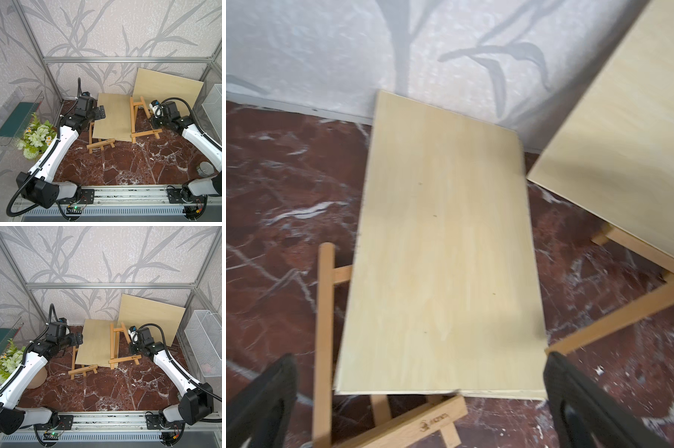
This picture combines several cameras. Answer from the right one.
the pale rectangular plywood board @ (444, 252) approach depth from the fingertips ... 25.8 cm
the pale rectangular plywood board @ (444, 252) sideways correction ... 3.5 cm right
